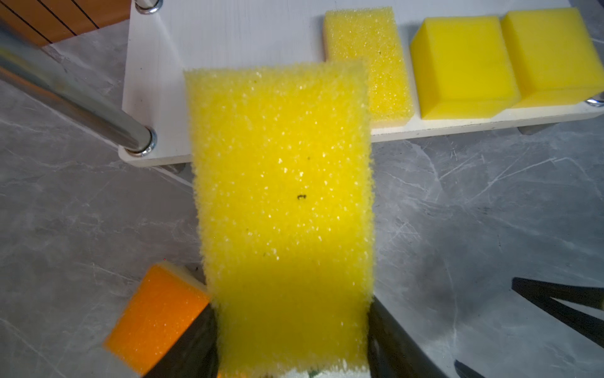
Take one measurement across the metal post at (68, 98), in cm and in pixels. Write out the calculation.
Real size ≈ 2.2 cm
Opposite edges: (60, 111), (80, 80)
Apparent size = √((80 - 60)² + (111 - 80)²) = 37 px
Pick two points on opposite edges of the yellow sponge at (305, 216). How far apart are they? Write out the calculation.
Real size ≈ 6.6 cm
Opposite edges: (200, 225), (371, 212)
Apparent size = √((371 - 200)² + (225 - 212)²) = 171 px
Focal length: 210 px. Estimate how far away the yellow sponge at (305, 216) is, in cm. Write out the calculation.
Distance from the camera = focal length · real size / apparent size = 210 · 6.6 / 171 = 8.1 cm
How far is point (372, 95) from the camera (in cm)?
19.3
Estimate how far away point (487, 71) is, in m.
0.187
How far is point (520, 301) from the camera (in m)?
0.235
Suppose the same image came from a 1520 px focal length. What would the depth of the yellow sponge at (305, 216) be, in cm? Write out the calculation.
Distance from the camera = focal length · real size / apparent size = 1520 · 6.6 / 171 = 58.7 cm
